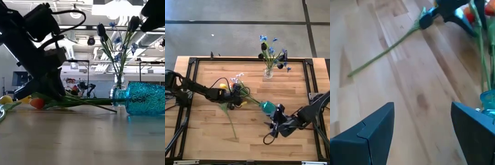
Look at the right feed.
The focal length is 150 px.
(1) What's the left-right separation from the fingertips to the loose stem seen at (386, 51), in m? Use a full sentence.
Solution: The lateral move that lines the hand up with the loose stem seen at (386, 51) is 0.068 m left.
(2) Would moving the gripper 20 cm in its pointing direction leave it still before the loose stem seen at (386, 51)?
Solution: Yes.
